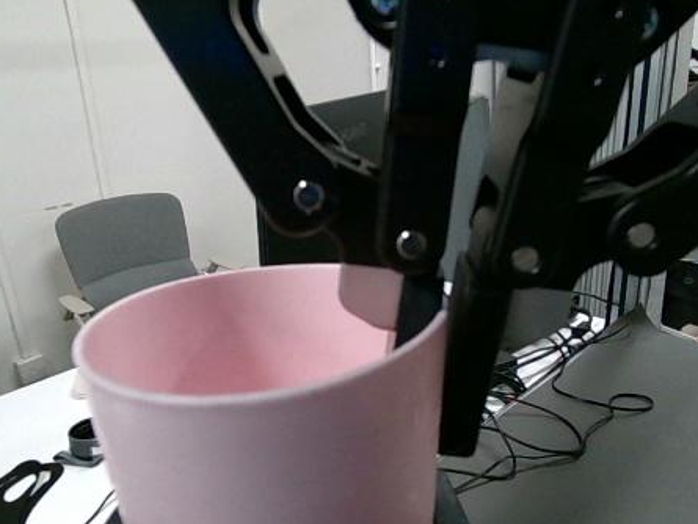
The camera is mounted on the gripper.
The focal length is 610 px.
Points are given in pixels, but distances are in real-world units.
how far the spot at pixel <598, 143> from the spot at pixel <65, 270>
Reply in plain English. -> roughly 233.4 cm
how far the spot at pixel <159, 272> from the spot at pixel <518, 487>
Reply in plain English. -> roughly 170.7 cm
how far the spot at pixel <2, 311> from the spot at pixel <269, 105>
Reply in plain English. -> roughly 228.2 cm
How far back from the spot at pixel <598, 143> is the spot at pixel <518, 487> along the optical axis? Reply in plain English. -> The spot at pixel <518, 487> is 64.3 cm farther back.
Does the spot at pixel <530, 382> or the spot at pixel <159, 272> sit farther from the camera? Reply in plain English. -> Looks like the spot at pixel <159, 272>.
